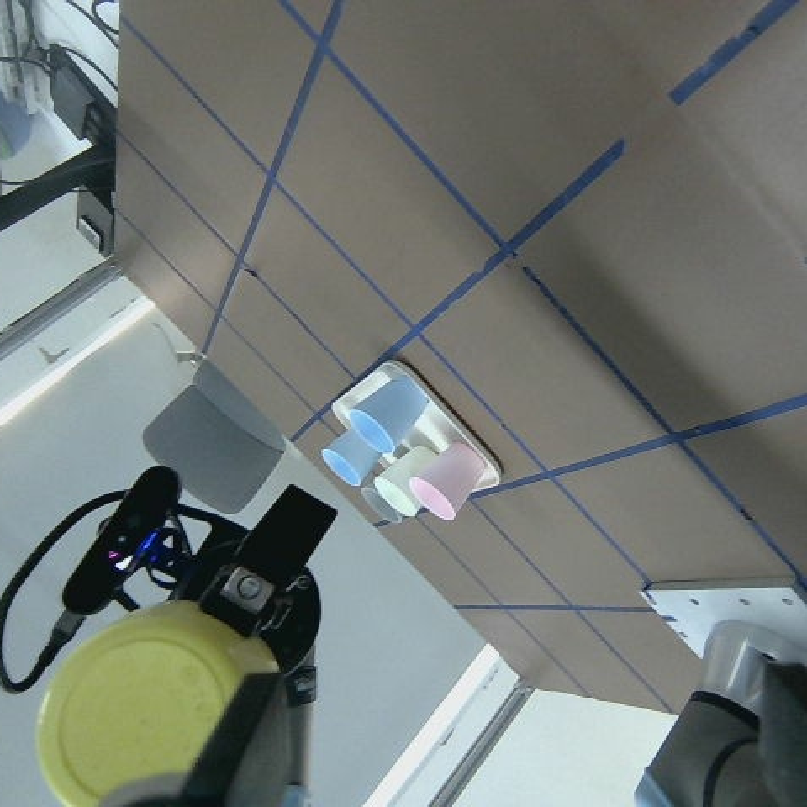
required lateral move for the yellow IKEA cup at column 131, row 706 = Left.
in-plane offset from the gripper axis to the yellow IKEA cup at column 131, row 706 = Left by 15.1 centimetres; down by 8.7 centimetres.
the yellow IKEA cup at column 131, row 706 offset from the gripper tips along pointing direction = 15.8 centimetres.
